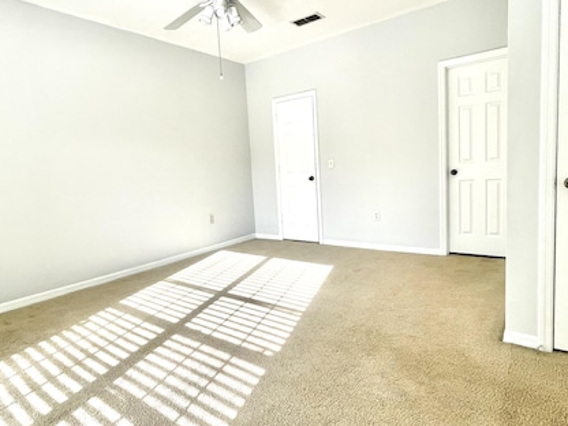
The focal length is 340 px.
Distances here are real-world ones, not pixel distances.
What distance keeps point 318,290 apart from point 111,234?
227 centimetres

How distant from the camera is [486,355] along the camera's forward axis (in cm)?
199

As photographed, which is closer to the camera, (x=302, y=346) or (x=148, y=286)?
(x=302, y=346)

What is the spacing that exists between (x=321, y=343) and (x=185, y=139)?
313cm

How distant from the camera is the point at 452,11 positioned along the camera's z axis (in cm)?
359

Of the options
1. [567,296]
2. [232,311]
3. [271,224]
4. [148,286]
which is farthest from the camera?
[271,224]

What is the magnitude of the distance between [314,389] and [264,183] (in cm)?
381

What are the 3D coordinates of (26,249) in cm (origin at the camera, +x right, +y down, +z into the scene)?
(-232, 32, 294)

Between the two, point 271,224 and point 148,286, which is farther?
point 271,224

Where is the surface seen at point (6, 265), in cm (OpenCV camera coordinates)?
(-241, 45, 282)

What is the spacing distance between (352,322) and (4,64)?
3542 mm

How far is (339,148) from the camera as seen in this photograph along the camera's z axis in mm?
4524

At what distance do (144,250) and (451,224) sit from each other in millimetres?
3519

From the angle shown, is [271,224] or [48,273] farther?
[271,224]

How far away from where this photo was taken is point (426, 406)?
1.60 metres

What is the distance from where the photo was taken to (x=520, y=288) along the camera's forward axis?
2.06 metres

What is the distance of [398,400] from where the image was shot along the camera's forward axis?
1.65 meters

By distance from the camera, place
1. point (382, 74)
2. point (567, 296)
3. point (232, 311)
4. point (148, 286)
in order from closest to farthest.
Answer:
1. point (567, 296)
2. point (232, 311)
3. point (148, 286)
4. point (382, 74)

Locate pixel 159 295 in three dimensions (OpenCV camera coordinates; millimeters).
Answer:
(-1164, 753, 3107)

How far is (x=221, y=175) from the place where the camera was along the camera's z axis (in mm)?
4854

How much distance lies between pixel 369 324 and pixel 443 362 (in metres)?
0.56

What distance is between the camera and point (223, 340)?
2.26 m

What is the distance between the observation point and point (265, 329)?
2396 mm
